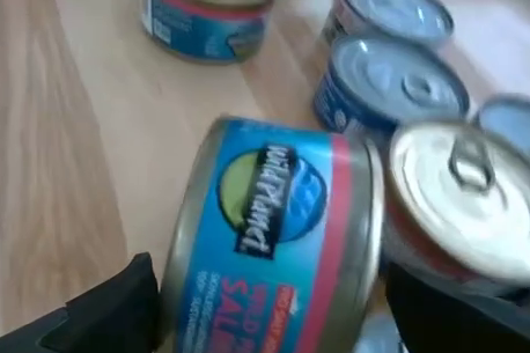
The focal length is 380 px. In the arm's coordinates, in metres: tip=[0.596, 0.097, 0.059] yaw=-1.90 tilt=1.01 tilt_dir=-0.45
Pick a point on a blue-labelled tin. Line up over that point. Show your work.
Blue-labelled tin: pixel (272, 260)
Spot straight below the gripper: (280, 274)
Offset right in the picture ≈ -0.009 m
Offset up in the picture ≈ -0.008 m (measured parallel to the ground, though from here the point appears above the landing spot)
Picture right, in the arm's axes = (cos(yaw), sin(yaw)) = (cos(-1.90), sin(-1.90)) = (-0.323, -0.946)
Picture up, in the arm's axes = (-sin(yaw), cos(yaw)) = (0.946, -0.323)
Move = offset right × picture right + offset up × picture up = -0.009 × (-0.323, -0.946) + (-0.008) × (0.946, -0.323) = (-0.005, 0.011) m
Goal = tip + move = (0.596, 0.097) + (-0.005, 0.011) = (0.591, 0.108) m
Length of the move = √((-0.005)² + 0.011²) = 0.012 m
Lined up already (within 0.02 m)? 0.012 < 0.02, so yes
